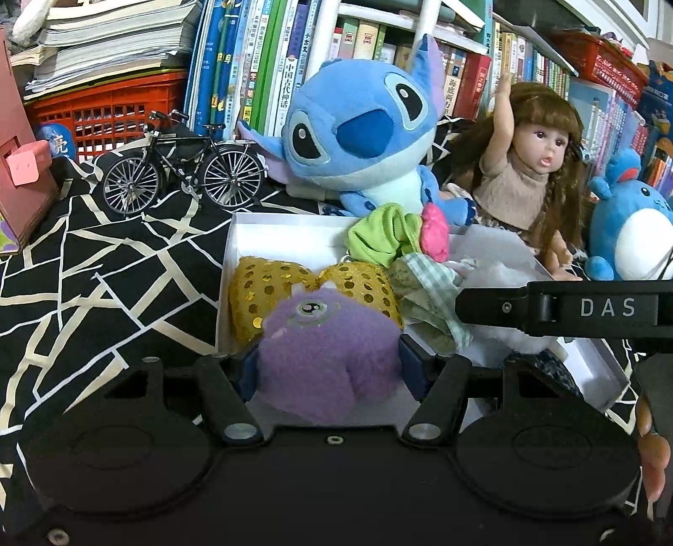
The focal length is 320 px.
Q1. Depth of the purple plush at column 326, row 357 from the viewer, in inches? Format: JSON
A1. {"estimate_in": 4.7}

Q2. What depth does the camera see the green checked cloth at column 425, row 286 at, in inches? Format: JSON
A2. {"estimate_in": 7.6}

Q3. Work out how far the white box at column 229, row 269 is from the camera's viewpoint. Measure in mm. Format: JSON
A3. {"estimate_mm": 204}

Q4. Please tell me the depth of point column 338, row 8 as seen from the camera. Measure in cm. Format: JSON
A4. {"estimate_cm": 25.6}

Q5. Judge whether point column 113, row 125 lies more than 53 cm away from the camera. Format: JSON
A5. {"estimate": false}

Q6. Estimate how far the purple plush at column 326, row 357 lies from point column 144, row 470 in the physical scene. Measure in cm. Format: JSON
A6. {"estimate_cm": 8.5}

